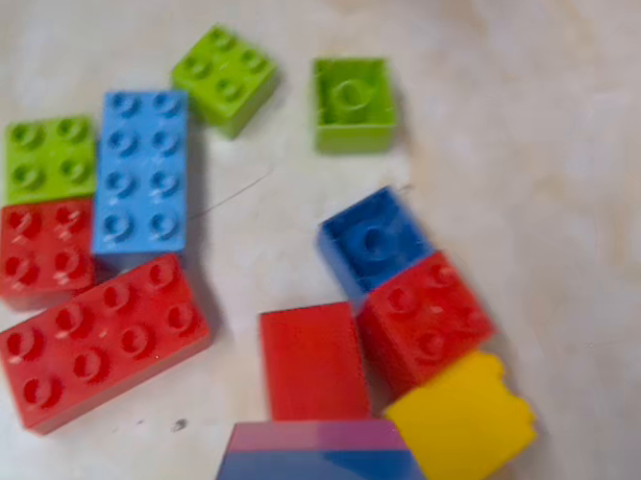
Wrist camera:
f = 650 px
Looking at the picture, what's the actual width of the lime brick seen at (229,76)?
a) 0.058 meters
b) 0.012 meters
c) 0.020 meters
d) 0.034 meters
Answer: d
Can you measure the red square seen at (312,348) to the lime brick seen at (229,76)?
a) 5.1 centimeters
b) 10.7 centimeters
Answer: b
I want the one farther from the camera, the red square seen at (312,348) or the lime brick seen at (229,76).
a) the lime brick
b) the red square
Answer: a
